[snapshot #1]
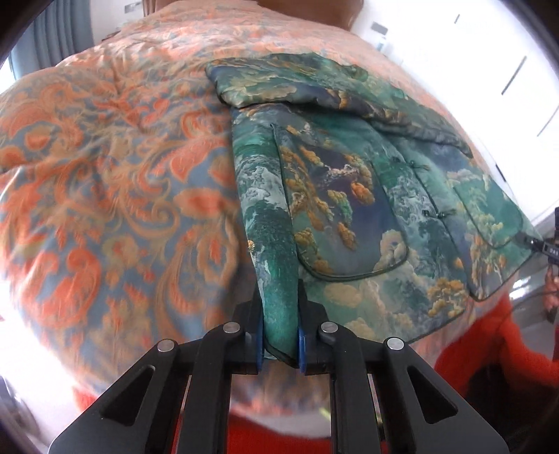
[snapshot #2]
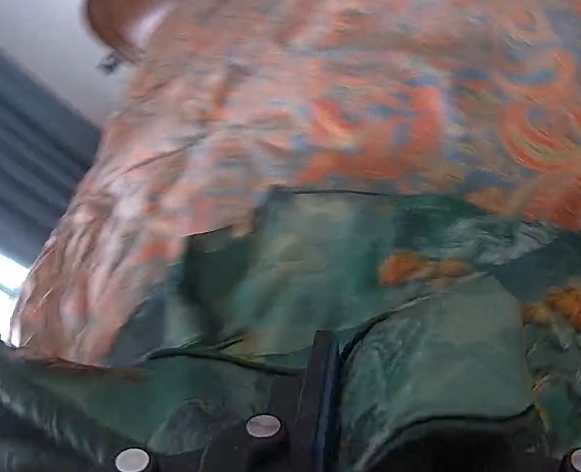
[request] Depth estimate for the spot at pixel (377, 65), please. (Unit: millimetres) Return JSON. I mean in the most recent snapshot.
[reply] {"result_mm": 405}
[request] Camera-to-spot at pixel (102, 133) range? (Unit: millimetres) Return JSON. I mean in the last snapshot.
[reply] {"result_mm": 2450}
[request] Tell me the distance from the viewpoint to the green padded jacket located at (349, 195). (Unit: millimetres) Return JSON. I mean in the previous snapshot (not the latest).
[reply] {"result_mm": 201}
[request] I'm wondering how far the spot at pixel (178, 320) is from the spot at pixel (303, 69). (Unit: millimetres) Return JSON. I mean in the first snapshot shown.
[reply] {"result_mm": 438}
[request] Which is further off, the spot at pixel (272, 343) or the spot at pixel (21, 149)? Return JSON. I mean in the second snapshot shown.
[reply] {"result": "spot at pixel (21, 149)"}
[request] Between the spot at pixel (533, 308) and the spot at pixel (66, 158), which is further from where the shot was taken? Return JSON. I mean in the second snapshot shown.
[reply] {"result": "spot at pixel (66, 158)"}
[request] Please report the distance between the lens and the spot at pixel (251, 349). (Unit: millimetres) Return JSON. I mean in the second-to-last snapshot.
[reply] {"result_mm": 69}
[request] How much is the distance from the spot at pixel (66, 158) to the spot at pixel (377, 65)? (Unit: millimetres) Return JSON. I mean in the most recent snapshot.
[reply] {"result_mm": 2318}
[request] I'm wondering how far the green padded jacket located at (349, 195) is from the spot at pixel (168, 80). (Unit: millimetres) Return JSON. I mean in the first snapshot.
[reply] {"result_mm": 402}
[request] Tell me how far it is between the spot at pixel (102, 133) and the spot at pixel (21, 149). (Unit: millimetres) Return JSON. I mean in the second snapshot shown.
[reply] {"result_mm": 572}
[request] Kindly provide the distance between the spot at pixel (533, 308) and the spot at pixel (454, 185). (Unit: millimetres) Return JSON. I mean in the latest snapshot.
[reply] {"result_mm": 143}
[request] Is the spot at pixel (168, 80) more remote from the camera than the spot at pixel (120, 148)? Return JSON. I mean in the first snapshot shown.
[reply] {"result": true}
